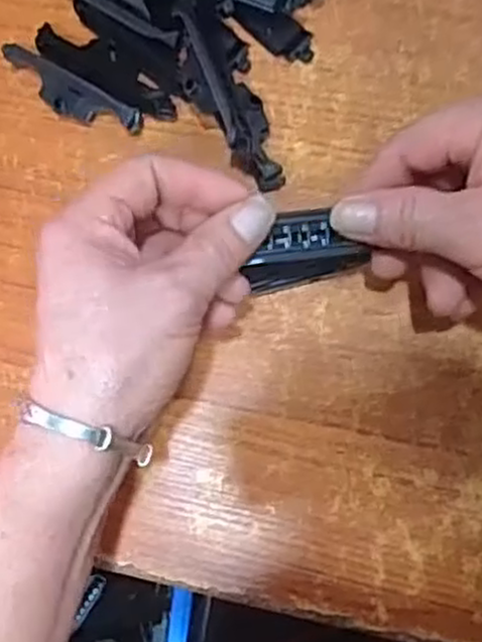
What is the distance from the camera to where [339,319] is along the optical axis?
0.369 meters

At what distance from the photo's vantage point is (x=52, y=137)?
0.390 m

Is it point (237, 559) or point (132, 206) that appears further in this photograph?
point (237, 559)

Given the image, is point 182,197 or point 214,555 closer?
point 182,197

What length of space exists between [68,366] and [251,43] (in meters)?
0.216

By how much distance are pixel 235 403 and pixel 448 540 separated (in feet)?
0.381

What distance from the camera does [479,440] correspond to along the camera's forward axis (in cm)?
35.7

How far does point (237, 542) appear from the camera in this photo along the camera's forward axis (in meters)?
0.349

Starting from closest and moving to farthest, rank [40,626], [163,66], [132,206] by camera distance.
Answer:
[40,626] < [132,206] < [163,66]

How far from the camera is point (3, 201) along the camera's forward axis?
0.385 metres

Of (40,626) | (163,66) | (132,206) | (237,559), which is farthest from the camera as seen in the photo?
(163,66)

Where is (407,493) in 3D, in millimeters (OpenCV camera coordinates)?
(77, 81, 353)

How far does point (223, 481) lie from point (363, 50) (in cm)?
22.5

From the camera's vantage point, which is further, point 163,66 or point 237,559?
point 163,66

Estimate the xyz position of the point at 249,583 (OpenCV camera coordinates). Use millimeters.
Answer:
(4, 125, 346)

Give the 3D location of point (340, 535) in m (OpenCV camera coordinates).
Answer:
(0.046, 0.102, 0.350)

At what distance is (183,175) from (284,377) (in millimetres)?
115

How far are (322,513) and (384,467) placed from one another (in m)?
0.037

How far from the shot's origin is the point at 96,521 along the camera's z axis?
27.5 centimetres

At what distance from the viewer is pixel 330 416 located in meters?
0.361

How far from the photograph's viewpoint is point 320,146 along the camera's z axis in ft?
1.268

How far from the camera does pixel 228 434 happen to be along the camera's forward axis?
35.8cm
